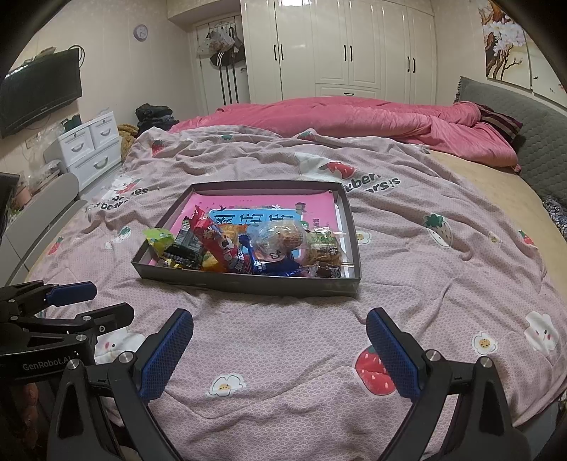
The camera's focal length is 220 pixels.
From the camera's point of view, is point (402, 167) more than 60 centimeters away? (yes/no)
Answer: no
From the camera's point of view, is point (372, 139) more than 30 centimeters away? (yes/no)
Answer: yes
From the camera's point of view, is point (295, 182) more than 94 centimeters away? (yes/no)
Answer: no
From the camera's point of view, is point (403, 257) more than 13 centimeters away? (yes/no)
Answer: yes
